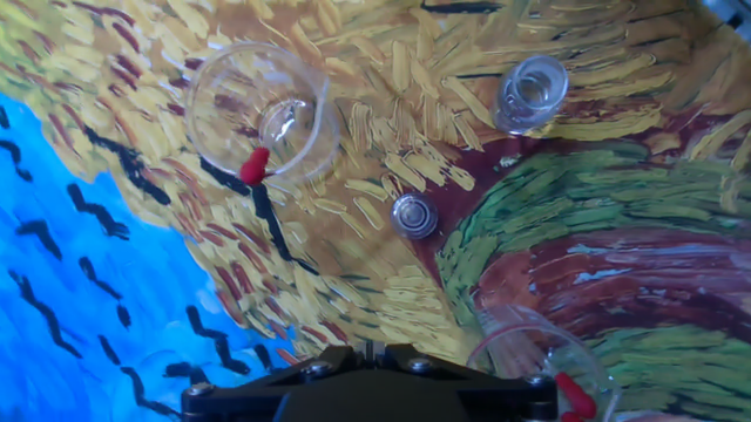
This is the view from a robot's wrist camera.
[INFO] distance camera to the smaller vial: 42.3cm
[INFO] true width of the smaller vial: 3.7cm
